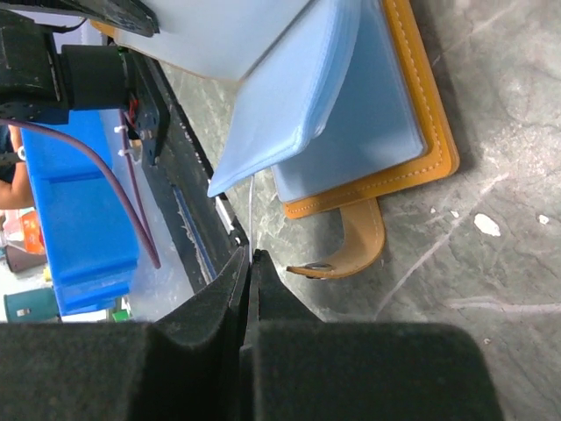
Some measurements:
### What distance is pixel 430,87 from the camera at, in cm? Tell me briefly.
Relative to the camera, pixel 430,87 sits at a depth of 11.5 cm.

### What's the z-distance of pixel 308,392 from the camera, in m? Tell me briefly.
Pixel 308,392 sits 0.030 m from the camera.

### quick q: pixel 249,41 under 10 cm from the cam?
No.

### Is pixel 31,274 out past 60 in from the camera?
Yes.

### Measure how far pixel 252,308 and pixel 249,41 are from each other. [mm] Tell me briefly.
The actual distance between pixel 252,308 and pixel 249,41 is close to 110 mm.

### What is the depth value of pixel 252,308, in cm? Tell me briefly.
From where the picture was taken, pixel 252,308 is about 8.8 cm away.

